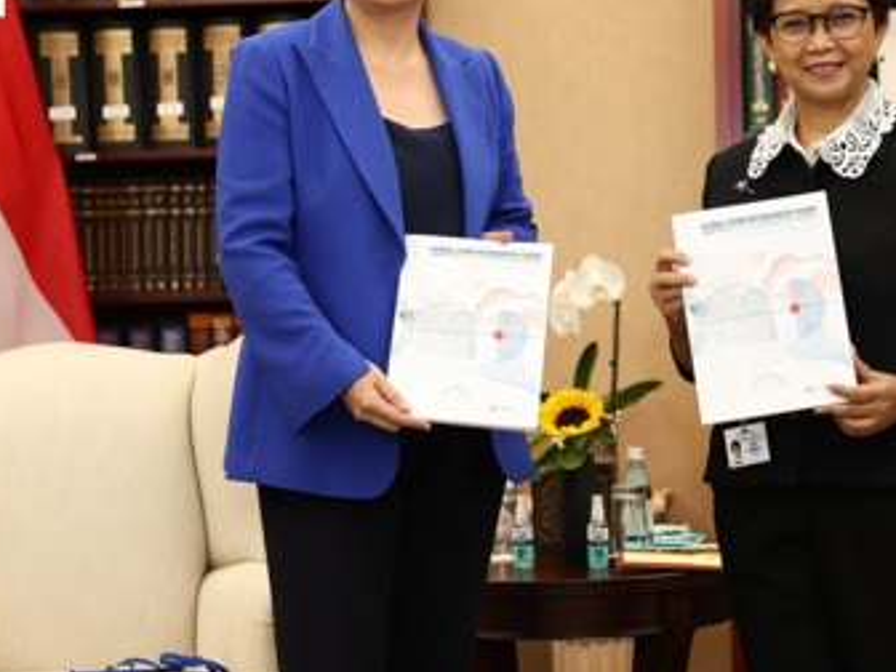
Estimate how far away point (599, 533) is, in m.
4.105
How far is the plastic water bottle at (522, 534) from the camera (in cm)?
410.9
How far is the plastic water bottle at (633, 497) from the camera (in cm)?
435.9
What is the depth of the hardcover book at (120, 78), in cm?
502.0
